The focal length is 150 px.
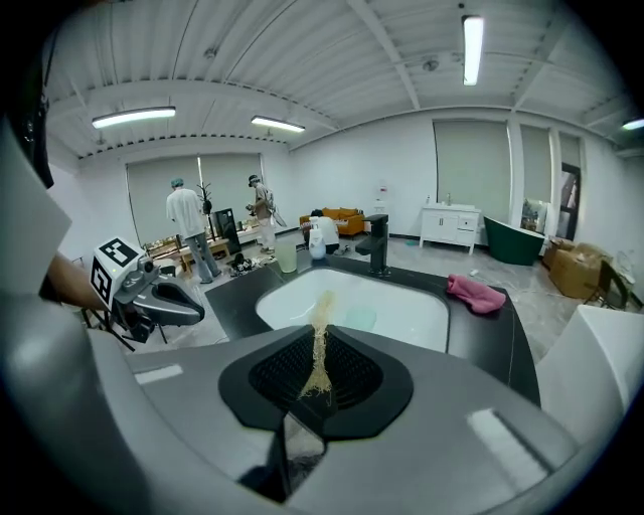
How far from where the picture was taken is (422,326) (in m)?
0.286

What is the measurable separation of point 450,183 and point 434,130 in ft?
3.649

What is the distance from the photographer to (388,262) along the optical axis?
222.5 centimetres

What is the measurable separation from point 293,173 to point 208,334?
192.23 inches

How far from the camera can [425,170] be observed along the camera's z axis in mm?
2471

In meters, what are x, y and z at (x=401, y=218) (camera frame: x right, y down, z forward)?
(1.741, -0.715, 3.084)

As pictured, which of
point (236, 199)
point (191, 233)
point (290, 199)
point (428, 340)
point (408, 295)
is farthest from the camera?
point (290, 199)

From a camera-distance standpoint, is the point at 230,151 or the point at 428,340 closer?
the point at 428,340

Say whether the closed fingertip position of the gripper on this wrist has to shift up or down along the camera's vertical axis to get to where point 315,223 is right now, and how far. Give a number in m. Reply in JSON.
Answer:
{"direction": "up", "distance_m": 0.159}

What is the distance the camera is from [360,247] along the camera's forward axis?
14.04 inches

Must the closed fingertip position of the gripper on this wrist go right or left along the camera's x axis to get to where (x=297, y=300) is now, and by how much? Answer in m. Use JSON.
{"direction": "left", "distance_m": 0.064}

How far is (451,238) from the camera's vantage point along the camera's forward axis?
221.5 centimetres

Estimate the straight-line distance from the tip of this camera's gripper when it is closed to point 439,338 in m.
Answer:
0.288

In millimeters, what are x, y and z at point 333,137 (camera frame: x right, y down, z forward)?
(283, -2989, 3433)

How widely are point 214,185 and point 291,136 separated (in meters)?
2.514

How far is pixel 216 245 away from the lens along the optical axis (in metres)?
2.727

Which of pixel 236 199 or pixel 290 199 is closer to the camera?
pixel 236 199

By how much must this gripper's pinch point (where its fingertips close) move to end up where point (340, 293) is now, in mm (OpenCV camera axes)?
(59, 70, 327)

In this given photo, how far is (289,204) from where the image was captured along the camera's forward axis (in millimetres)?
4813

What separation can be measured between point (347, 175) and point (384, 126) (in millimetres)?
1447

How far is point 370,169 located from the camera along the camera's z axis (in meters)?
3.172

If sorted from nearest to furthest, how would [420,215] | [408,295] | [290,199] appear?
[408,295], [420,215], [290,199]

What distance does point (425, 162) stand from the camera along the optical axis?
7.920 feet

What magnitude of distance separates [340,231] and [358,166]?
1653 millimetres

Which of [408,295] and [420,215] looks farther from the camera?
[420,215]

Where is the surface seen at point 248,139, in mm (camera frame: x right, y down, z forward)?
(-2058, -3087, 3379)

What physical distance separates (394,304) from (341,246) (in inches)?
106.51
